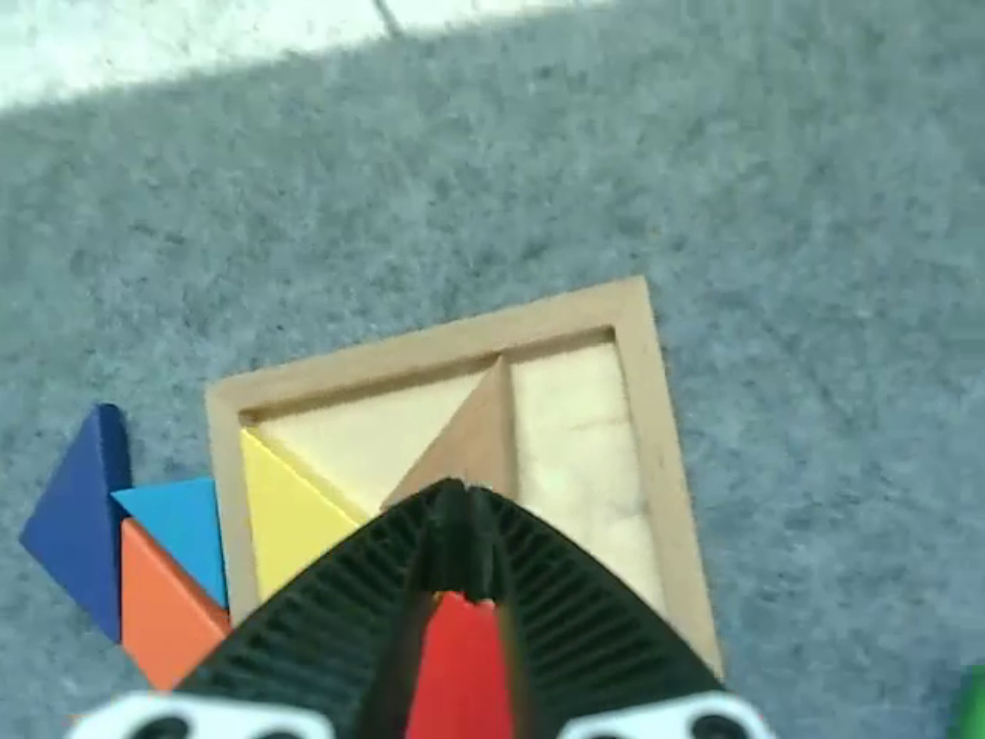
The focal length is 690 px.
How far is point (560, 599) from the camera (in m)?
0.098
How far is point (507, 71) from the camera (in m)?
0.183
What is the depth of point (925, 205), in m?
0.154
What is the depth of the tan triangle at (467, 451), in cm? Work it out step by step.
Physical span ≈ 2.4 cm
Edges: (441, 431), (516, 490)
Apparent span = √((516 − 441)² + (490 − 431)²) = 95 px
Distance = focal length × physical span ÷ apparent span = 690 × 2.4 ÷ 95 = 17.4 cm
